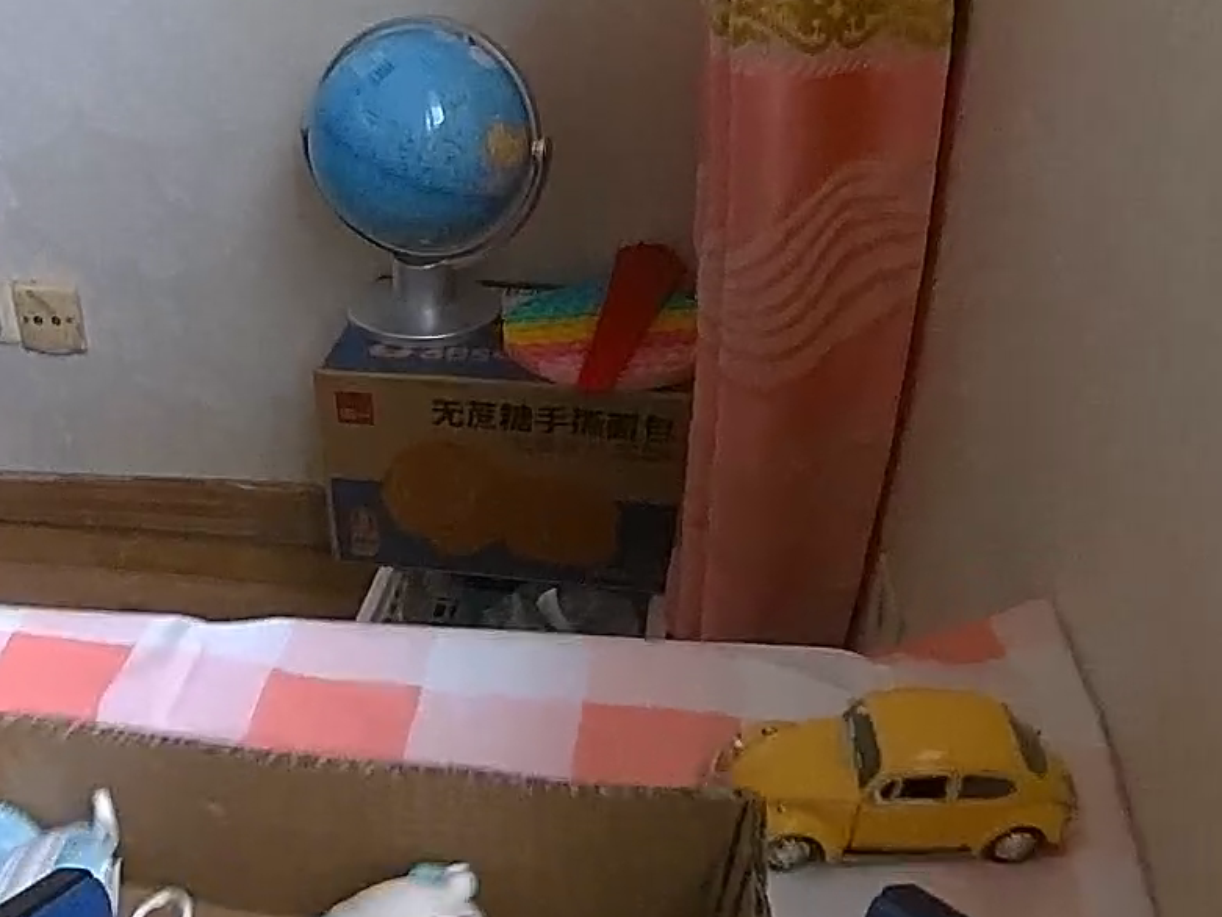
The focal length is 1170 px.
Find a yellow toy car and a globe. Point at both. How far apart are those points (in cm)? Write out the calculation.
Yellow toy car: pixel (919, 770), depth ≈ 32.2 cm
Globe: pixel (423, 127), depth ≈ 87.6 cm
Difference across the image ≈ 47.1 cm
Depth difference = 87.6 − 32.2 = 55.4 cm
Distance = √(difference across the image² + depth difference²) = √(47.1² + 55.4²) = 72.7 cm
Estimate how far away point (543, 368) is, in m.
0.964
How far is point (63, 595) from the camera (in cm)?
132.5
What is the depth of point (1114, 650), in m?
0.383
